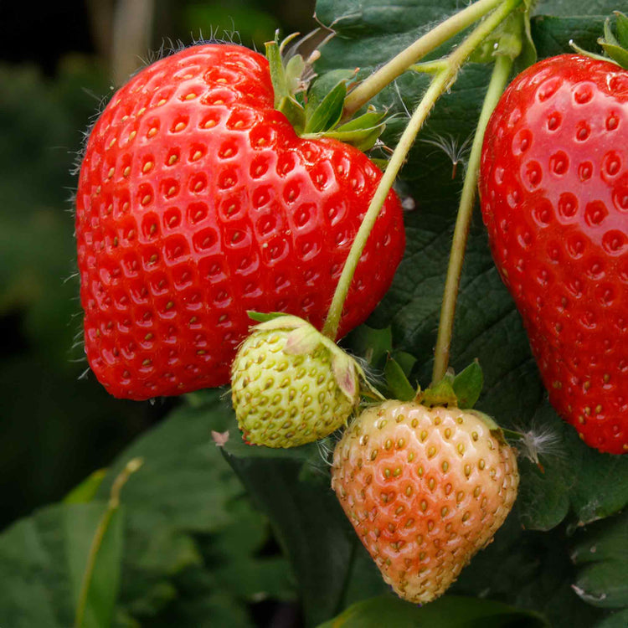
[request] How wide must the gripper open to fit around the red ripe strawberry near (214, 223)? (Unit: inches) Digits only.
[reply] 1.4
[request] How wide must the gripper open to fit around the unripe green strawberry near (424, 491)? (Unit: inches) Digits only.
[reply] 0.8
[request] What's the end-to-end length of the thin green stalk near (465, 221)? (Unit: inches) Digits only.
[reply] 1.4
